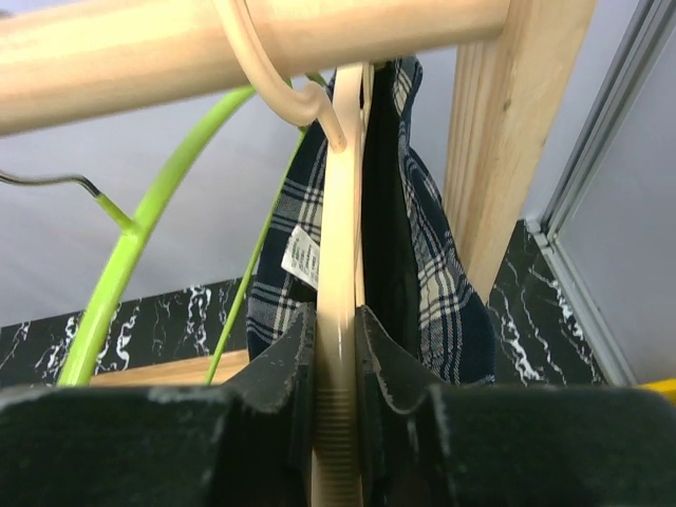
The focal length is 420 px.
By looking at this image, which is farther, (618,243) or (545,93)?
(618,243)

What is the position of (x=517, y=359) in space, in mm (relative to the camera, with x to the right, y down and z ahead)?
(257, 149, 604)

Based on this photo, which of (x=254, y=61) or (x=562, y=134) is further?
(x=562, y=134)

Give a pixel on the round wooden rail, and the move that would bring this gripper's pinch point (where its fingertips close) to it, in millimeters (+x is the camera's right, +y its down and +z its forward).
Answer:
[264, 42], offset (-17, -72, -49)

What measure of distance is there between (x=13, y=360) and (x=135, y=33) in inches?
33.12

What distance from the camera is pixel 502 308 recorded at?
0.649 m

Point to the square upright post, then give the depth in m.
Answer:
(518, 137), 0.128 m

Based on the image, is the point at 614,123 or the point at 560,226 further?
the point at 560,226

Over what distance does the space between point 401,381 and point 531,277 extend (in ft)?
2.177

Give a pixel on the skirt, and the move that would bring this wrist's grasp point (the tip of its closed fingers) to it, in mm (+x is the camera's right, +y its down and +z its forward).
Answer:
[423, 275], offset (45, -10, 70)

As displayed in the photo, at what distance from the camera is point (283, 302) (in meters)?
0.232

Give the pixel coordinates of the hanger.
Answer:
(340, 211)

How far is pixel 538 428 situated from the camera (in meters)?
0.032

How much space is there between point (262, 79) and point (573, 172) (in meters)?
0.646

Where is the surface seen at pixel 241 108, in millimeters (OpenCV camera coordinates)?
(-111, -166, 456)

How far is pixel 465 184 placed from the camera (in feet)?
0.564

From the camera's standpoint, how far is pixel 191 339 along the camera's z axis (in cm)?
69.1

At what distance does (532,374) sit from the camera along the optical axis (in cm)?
59.0

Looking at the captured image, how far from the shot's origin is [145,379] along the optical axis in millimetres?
633

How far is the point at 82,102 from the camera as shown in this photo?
4.28 inches

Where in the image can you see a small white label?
(302, 254)

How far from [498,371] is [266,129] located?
461 mm
